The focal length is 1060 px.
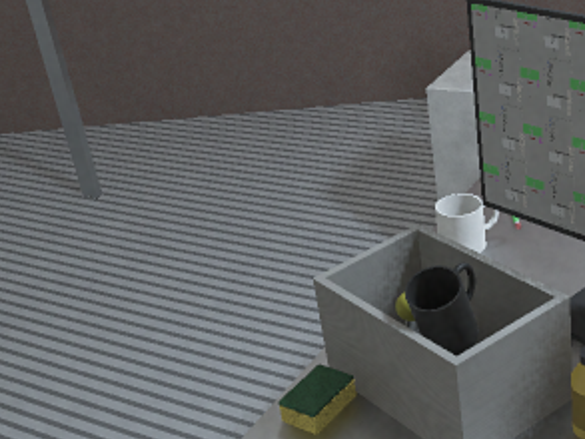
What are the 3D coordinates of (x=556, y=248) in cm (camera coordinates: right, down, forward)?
(44.9, 5.0, 180.5)

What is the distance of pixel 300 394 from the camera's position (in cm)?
150.6

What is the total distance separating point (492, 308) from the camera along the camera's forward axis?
4.971 ft

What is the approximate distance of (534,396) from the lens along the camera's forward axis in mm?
1408

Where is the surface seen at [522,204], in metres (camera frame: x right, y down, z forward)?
(0.359, -0.023, 1.659)

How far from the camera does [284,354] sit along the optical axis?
9.710ft

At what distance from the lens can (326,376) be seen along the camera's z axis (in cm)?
153.3

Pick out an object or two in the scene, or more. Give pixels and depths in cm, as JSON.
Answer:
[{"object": "mug", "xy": [452, 318], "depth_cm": 137.1}, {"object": "sponge", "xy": [318, 398], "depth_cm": 149.2}]

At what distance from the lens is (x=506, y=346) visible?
133.8 cm

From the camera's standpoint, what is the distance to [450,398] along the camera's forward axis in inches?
52.60

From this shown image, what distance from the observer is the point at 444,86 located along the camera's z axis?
285.3 centimetres
